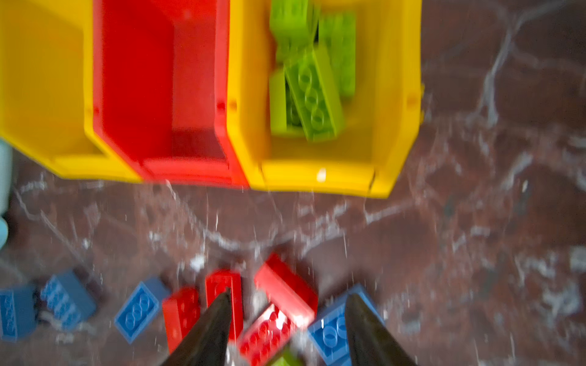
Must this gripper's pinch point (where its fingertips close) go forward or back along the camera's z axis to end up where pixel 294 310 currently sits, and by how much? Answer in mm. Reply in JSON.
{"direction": "forward", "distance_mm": 94}

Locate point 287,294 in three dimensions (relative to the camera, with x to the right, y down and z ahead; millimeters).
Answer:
(2, 95, 191)

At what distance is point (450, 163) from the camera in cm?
18.5

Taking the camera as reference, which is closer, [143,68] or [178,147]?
[143,68]

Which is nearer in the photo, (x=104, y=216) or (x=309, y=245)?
(x=309, y=245)

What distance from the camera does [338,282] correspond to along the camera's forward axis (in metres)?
0.21

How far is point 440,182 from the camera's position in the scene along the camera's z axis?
0.616ft

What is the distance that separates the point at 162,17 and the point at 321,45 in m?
0.18

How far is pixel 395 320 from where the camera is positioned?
20.1 centimetres

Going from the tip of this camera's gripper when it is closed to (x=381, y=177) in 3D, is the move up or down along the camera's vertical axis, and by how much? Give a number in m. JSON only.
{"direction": "up", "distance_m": 0.055}

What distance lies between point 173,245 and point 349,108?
24.7cm

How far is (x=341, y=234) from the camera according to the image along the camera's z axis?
208 mm

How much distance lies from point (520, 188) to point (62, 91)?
18.53 inches

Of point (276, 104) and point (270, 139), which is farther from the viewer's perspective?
point (270, 139)

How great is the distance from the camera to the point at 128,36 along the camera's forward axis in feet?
0.61

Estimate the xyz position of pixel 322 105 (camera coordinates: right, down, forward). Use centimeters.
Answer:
(3.1, -6.1, 17.2)

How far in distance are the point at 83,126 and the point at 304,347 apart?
0.36 meters

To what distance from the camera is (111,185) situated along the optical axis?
0.881 feet

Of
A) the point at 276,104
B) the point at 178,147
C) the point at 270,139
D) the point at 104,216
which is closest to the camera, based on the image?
the point at 276,104

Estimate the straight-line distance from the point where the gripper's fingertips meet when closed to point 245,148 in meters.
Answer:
0.10

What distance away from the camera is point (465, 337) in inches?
7.41

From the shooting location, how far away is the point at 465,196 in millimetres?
184

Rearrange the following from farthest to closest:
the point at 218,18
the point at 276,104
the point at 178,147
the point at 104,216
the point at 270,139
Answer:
the point at 104,216 > the point at 178,147 > the point at 270,139 > the point at 276,104 > the point at 218,18

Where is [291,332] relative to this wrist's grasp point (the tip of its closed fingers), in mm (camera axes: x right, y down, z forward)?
(5, 86, 108)

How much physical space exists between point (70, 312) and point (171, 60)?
32.5 cm

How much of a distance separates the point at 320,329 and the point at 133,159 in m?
0.23

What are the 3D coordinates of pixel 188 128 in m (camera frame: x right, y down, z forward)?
(-0.111, -0.060, 0.236)
